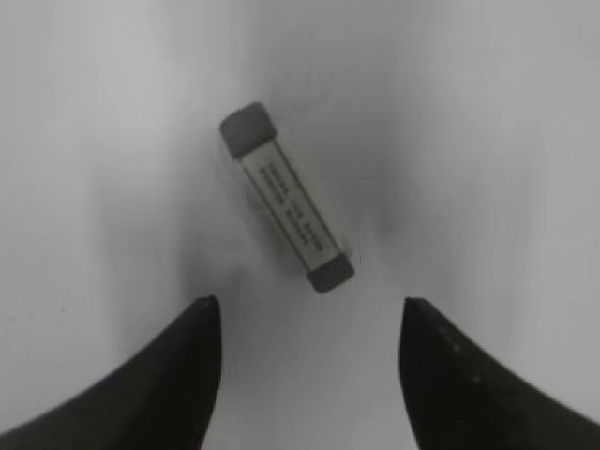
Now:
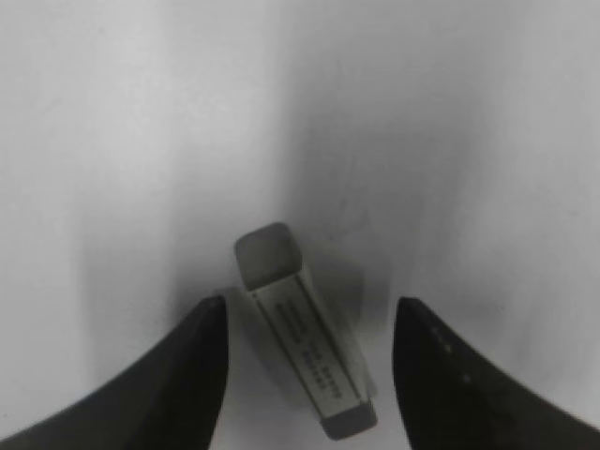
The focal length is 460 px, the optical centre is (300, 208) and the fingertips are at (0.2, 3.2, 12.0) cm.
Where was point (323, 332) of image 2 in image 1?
[302, 192]
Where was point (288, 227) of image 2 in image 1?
[263, 104]
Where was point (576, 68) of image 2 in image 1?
out of view
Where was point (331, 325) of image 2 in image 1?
[308, 186]
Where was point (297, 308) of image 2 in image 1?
[278, 171]
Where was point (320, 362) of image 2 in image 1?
[302, 219]
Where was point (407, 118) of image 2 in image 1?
out of view
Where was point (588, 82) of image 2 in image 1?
out of view
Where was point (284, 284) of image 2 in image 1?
[265, 150]
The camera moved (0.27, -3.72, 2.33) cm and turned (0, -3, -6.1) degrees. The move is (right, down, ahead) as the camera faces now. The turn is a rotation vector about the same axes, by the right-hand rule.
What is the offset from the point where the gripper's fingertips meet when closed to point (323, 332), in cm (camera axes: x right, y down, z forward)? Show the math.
In image 1: (302, 192)
Lens distortion: small
Without the rotation = (302, 192) rotated by (0, 3, 6.1) degrees = (328, 194)
Disparity in y = 194 - 332 = -138 px
Pixels from centre = 194 - 208 = -14 px
Depth = (focal length * move down - pixels from centre * move ahead) / disparity = (460 * (-3.72) - (-14) * 2.33) / (-138) = (-1711.2 - (-32.62)) / (-138) = -1678.58 / (-138) = 12.2 cm
Right of the camera = (x - centre x) * depth / focal length = (323 - 300) * 12.2 / 460 = 0.6 cm
Down from the camera = (y - centre y) * depth / focal length = (332 - 208) * 12.2 / 460 = 3.3 cm
Offset = (right, down, depth) - fingertips = (0.6, 3.3, 12.2) - (0.2, 3.2, 12.0) = (0.4, 0.1, 0.2) cm
Between the fingers? yes
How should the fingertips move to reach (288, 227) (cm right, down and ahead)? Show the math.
In image 1: (263, 104)
Lens distortion: small
Without the rotation = (263, 104) rotated by (0, 3, 6.1) degrees = (298, 102)
Disparity in y = 102 - 227 = -125 px
Pixels from centre = 102 - 208 = -106 px
Depth = (focal length * move down - pixels from centre * move ahead) / disparity = (460 * (-3.72) - (-106) * 2.33) / (-125) = (-1711.2 - (-246.98)) / (-125) = -1464.22 / (-125) = 11.7 cm
Right of the camera = (x - centre x) * depth / focal length = (288 - 300) * 11.7 / 460 = -0.3 cm
Down from the camera = (y - centre y) * depth / focal length = (227 - 208) * 11.7 / 460 = 0.5 cm
Offset = (right, down, depth) - fingertips = (-0.3, 0.5, 11.7) - (0.2, 3.2, 12.0) = (-0.5, -2.7, -0.3) cm
Between the fingers? no
